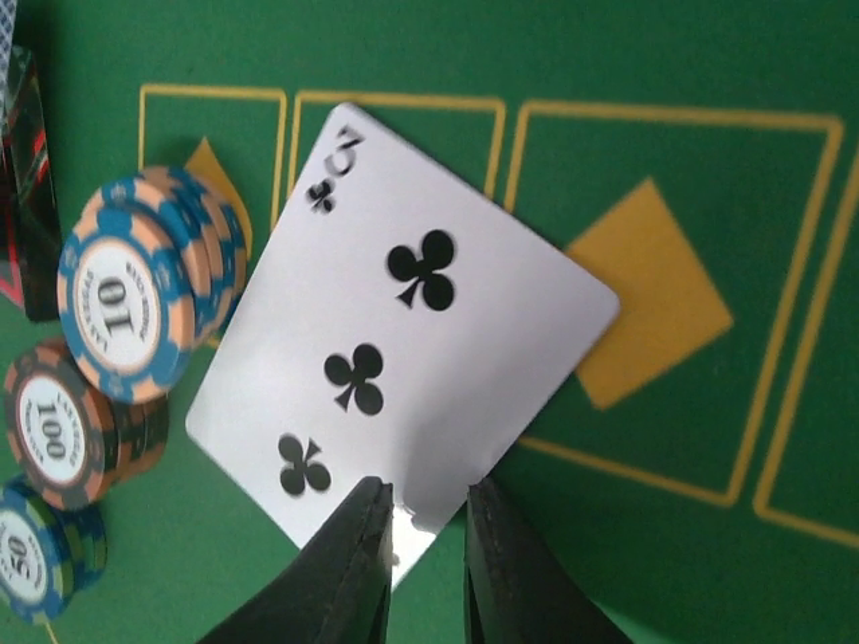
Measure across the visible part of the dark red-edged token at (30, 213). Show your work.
Physical size ≈ 6.8 cm
Endpoints: (30, 52), (30, 319)
Apparent size = 319 − 52 = 267 px
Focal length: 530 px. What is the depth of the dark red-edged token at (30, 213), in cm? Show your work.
Depth = focal length × physical size / apparent size = 530 × 6.8 / 267 = 13.5 cm
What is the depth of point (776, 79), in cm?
6.9
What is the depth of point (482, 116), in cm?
8.6
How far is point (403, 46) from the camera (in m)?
0.09
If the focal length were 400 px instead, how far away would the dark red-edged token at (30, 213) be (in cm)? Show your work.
Depth = focal length × physical size / apparent size = 400 × 6.8 / 267 = 10.2 cm
